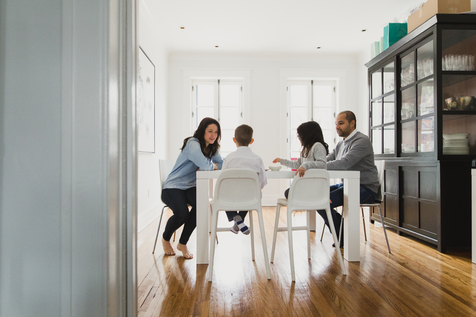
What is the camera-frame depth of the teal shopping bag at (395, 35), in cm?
328.7
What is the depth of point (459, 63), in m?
2.600
